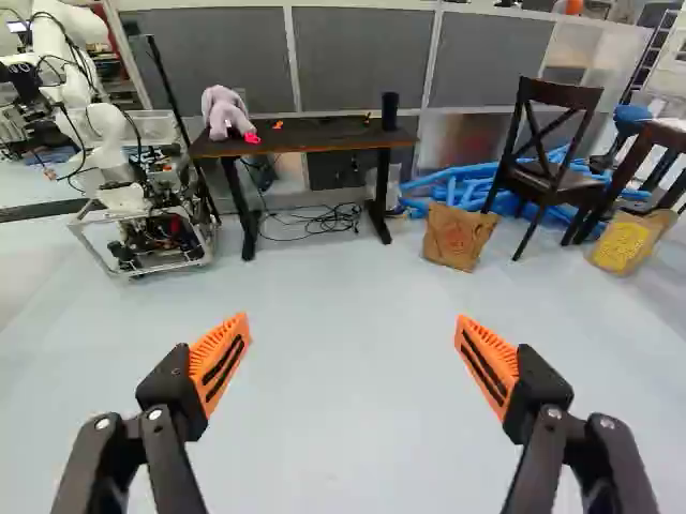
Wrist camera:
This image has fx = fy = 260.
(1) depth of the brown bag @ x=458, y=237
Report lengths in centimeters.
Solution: Along the camera's viewing axis, the brown bag @ x=458, y=237 is 144 centimetres out.
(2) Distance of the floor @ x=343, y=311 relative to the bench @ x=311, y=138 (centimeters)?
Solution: In the real scene, the bench @ x=311, y=138 and the floor @ x=343, y=311 are separated by 86 centimetres, point to point.
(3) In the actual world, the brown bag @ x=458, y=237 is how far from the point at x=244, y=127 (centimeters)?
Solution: The direct distance between the brown bag @ x=458, y=237 and the point at x=244, y=127 works out to 123 centimetres.
